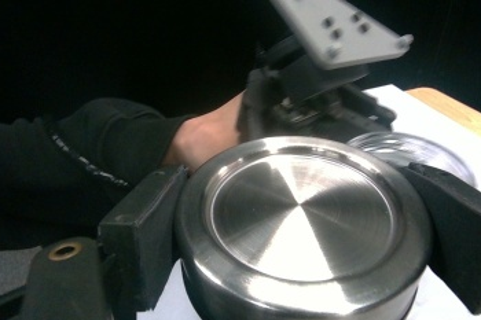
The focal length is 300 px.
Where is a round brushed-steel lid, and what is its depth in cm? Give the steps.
Position in the image: (304, 231)
Opposite edges: (176, 232), (429, 232)
Span in pixels = 429 - 176 = 253 px
Actual span ≈ 6.3 cm
Depth = focal length · actual span / span in pixels = 300 · 6.3 / 253 = 7.5 cm
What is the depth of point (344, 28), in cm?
14.4
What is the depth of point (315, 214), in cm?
7.9
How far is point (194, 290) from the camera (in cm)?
7.2
